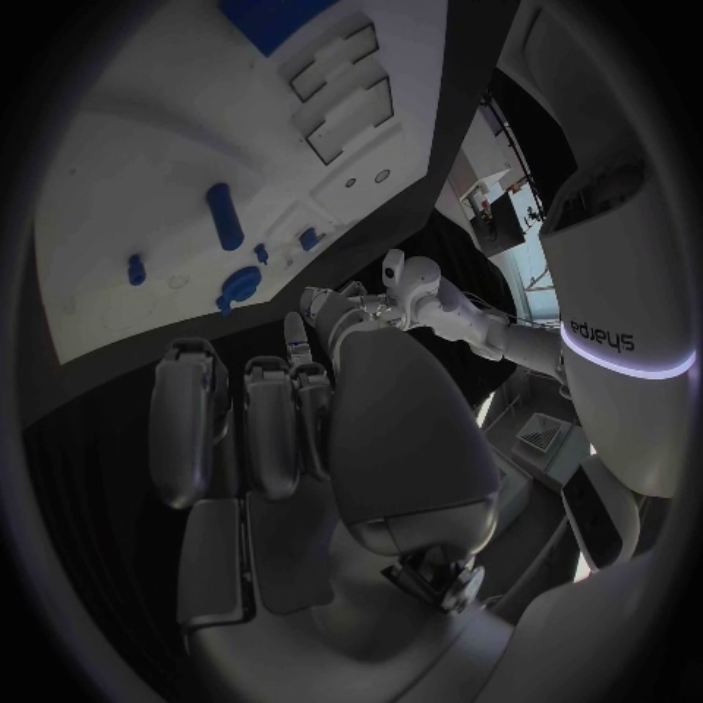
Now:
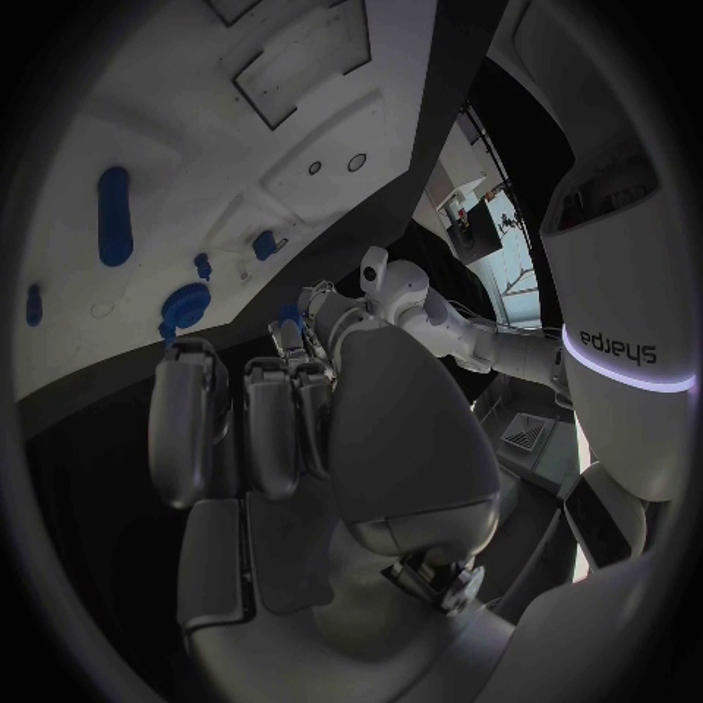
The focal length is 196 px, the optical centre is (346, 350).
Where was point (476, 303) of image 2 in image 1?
[498, 296]
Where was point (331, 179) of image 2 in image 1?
[362, 189]
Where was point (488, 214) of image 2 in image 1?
[511, 207]
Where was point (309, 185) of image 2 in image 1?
[345, 194]
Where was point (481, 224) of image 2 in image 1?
[504, 217]
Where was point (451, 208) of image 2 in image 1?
[475, 199]
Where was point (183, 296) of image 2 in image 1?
[241, 276]
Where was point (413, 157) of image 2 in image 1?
[430, 164]
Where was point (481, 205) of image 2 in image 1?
[504, 197]
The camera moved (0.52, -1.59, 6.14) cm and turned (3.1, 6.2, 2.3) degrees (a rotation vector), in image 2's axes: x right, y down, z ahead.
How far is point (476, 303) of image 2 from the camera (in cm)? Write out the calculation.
In image 1: (498, 296)
Lens distortion: too large to triangulate
Depth by eye ~ 146.5 cm
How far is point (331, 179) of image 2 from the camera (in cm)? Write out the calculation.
In image 1: (362, 189)
Lens distortion: too large to triangulate
Depth by eye ~ 17.5 cm
